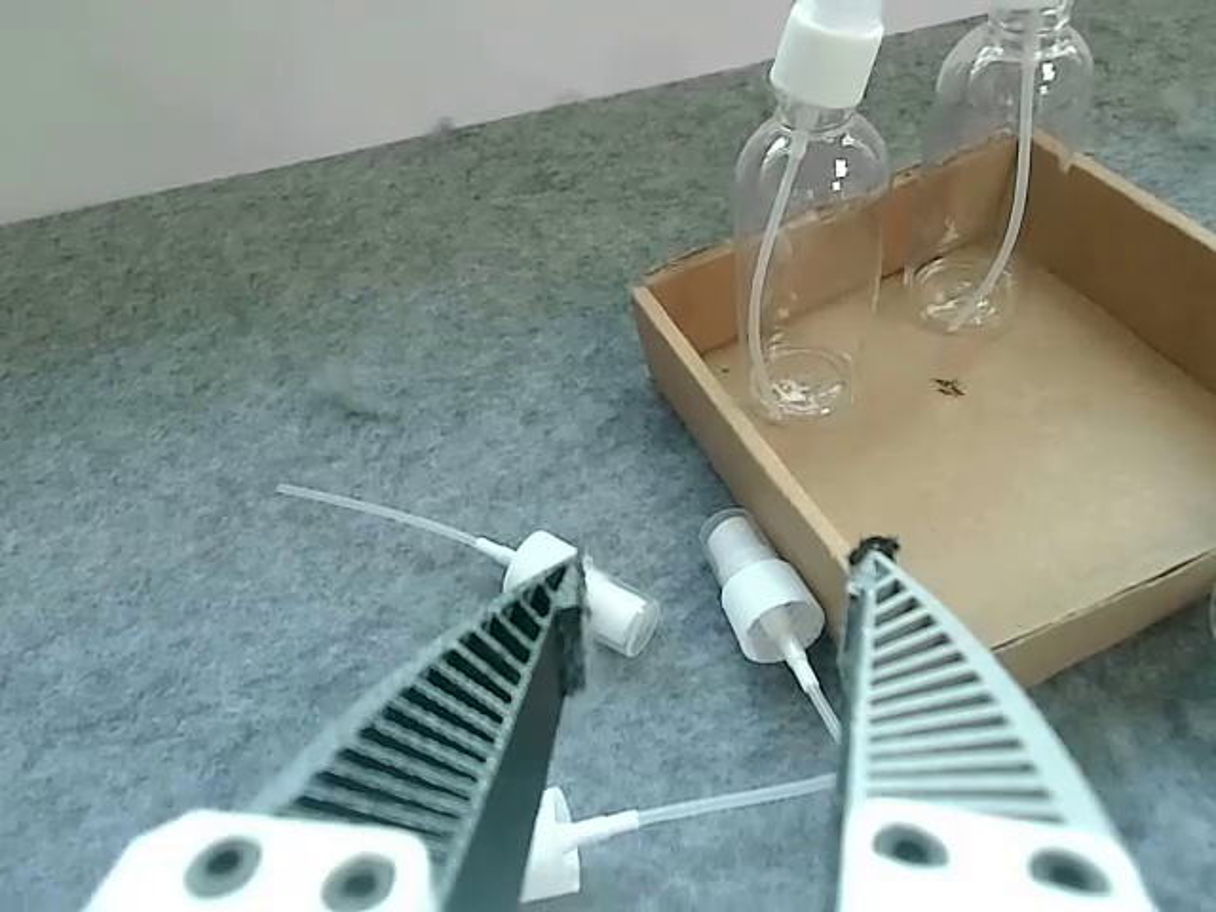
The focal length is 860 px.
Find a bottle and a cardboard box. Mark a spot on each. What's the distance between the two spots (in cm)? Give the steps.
Bottle: pixel (812, 175), depth ≈ 21.9 cm
Cardboard box: pixel (1045, 494), depth ≈ 25.0 cm
Difference across the image ≈ 11.2 cm
Depth difference = 25.0 − 21.9 = 3.1 cm
Total distance = √(difference across the image² + depth difference²) = √(11.2² + 3.1²) = 11.6 cm
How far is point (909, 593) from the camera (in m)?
0.11
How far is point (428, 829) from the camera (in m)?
0.08
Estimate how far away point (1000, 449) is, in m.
0.26
